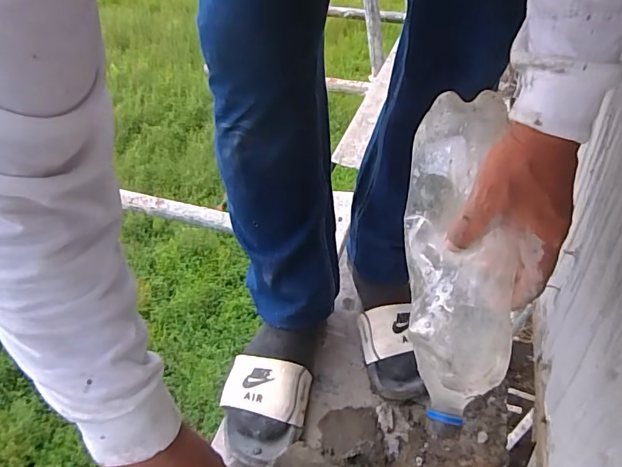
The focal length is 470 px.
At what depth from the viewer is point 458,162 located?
1.318 feet

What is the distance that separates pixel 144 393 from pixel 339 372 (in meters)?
0.409

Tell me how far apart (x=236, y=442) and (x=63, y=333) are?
381 mm

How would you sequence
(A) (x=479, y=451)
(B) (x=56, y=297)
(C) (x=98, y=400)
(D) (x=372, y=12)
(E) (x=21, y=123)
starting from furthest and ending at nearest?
(D) (x=372, y=12) → (A) (x=479, y=451) → (C) (x=98, y=400) → (B) (x=56, y=297) → (E) (x=21, y=123)

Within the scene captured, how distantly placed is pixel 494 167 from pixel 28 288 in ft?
1.084

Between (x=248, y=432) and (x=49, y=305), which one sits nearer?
(x=49, y=305)

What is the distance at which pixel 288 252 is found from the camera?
63.3 centimetres

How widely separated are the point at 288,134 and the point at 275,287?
214mm

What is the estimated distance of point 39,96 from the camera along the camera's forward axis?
229 millimetres

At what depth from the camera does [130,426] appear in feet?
1.156

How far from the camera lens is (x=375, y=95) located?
4.379ft

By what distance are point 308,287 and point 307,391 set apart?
0.479 ft

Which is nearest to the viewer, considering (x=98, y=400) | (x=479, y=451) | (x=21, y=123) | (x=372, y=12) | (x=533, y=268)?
(x=21, y=123)

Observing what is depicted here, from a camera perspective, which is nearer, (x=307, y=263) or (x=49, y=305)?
(x=49, y=305)

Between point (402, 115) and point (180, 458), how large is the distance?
455 millimetres

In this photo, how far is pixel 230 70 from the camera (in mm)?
485

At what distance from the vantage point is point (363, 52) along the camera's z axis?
167.2 centimetres

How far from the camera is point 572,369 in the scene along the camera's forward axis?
0.574m

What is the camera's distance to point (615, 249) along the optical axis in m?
0.482

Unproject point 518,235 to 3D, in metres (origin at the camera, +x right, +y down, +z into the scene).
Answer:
(0.162, 0.002, 0.368)

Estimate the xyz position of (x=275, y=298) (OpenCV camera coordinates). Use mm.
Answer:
(-48, 89, 645)

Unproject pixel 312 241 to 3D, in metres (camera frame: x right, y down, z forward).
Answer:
(0.002, 0.011, 0.652)

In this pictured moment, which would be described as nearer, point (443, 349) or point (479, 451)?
point (443, 349)
